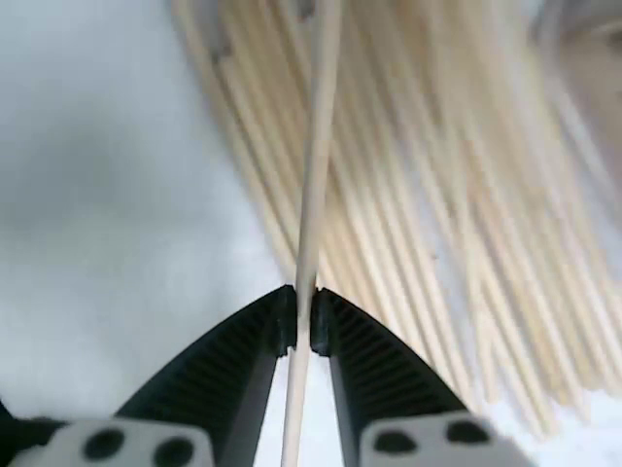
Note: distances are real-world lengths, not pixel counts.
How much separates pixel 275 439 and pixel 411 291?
0.088m

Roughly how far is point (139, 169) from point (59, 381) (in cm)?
9.5

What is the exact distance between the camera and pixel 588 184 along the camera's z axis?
16.0 centimetres

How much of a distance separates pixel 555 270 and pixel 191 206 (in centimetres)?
13.9

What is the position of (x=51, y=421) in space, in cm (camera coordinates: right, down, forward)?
(-11.0, 7.7, 18.0)

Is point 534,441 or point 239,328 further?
point 534,441

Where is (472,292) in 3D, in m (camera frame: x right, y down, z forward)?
(0.060, 0.023, 0.174)

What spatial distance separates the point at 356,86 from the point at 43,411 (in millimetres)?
177

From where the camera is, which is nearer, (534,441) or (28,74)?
(28,74)

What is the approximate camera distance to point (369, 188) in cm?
15.7

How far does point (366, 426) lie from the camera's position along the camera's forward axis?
8.1 cm

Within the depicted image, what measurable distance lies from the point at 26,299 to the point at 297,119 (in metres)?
0.121

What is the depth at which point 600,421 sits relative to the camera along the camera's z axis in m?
0.204

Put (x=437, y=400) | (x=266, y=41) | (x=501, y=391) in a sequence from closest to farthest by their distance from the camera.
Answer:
(x=437, y=400)
(x=266, y=41)
(x=501, y=391)

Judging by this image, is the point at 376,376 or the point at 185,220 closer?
the point at 376,376

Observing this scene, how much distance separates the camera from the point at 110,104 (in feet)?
0.472

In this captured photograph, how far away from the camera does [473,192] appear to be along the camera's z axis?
158mm

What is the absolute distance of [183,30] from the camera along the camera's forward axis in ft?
0.451

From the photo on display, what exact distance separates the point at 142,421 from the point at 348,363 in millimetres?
44

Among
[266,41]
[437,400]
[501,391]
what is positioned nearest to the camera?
[437,400]

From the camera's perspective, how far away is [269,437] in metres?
0.189

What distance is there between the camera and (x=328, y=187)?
0.514 feet

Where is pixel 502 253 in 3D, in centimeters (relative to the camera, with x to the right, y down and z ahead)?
(6.9, 0.7, 16.7)
